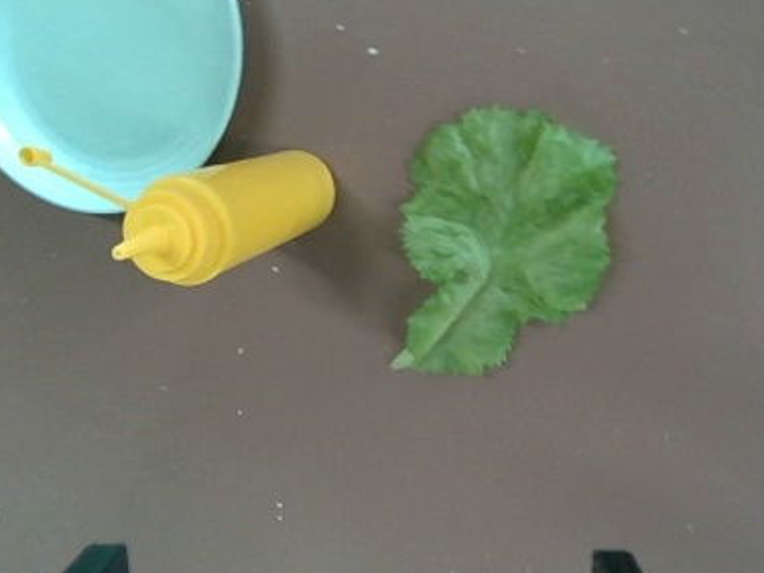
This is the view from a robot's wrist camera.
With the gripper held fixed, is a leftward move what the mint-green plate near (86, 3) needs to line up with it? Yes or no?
no

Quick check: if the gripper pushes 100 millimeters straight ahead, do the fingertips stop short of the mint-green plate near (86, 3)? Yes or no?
yes

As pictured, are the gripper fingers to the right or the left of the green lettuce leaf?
left

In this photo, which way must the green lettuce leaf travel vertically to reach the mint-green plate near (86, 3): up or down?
up

